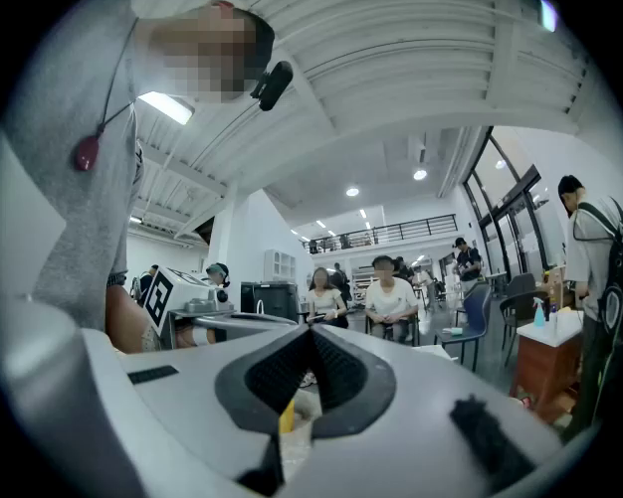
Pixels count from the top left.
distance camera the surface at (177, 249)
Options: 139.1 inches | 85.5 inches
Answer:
139.1 inches
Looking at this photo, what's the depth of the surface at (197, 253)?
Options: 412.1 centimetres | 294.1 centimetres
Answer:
412.1 centimetres
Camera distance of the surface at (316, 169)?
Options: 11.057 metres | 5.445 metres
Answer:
5.445 metres
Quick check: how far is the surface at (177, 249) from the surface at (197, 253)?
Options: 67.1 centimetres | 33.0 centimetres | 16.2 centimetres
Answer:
67.1 centimetres
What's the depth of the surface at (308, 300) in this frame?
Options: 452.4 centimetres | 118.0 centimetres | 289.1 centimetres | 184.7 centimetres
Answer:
184.7 centimetres
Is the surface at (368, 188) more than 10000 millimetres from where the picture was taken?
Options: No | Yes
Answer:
No
